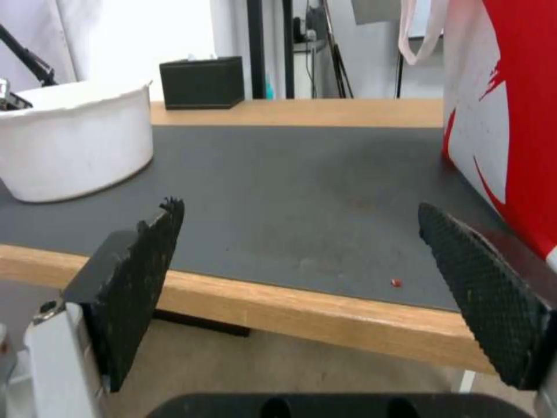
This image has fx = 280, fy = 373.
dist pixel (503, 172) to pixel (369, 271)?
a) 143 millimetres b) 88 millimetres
a) 143 millimetres
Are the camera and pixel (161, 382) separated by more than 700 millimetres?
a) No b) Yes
b) Yes
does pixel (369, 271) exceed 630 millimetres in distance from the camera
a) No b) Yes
a) No
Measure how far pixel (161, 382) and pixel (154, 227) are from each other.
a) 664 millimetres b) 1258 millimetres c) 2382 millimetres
b) 1258 millimetres
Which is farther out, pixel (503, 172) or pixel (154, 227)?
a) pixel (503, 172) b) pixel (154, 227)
a) pixel (503, 172)
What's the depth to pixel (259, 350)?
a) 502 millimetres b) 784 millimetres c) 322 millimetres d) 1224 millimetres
d) 1224 millimetres
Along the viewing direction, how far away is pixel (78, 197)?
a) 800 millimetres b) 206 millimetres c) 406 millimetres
c) 406 millimetres
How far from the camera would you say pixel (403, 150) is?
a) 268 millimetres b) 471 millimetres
b) 471 millimetres
